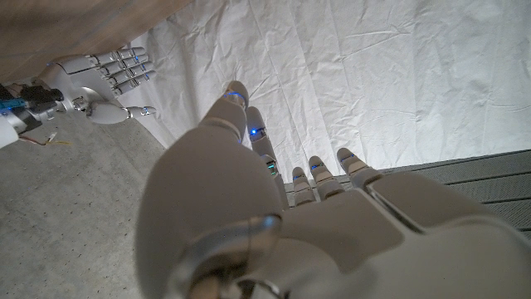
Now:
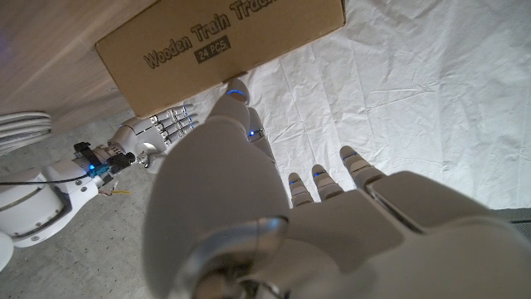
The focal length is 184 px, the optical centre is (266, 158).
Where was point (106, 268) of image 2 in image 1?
[72, 233]
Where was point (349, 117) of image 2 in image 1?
[324, 67]
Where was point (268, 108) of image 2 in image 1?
[240, 60]
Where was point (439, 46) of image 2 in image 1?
out of view
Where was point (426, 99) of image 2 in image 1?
[400, 42]
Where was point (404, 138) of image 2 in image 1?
[379, 88]
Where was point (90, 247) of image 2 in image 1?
[50, 211]
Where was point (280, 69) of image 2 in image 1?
[249, 12]
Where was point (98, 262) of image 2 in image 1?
[61, 226]
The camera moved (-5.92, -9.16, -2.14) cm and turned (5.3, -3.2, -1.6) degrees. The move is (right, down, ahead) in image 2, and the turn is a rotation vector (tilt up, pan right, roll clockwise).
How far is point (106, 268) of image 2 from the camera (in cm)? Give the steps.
In image 1: (72, 233)
Lens distortion: small, but non-square pixels can throw off triangulation
Depth ≈ 67.7 cm
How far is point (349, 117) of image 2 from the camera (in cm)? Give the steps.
In image 1: (324, 67)
Lens distortion: small, but non-square pixels can throw off triangulation
Depth ≈ 70.1 cm
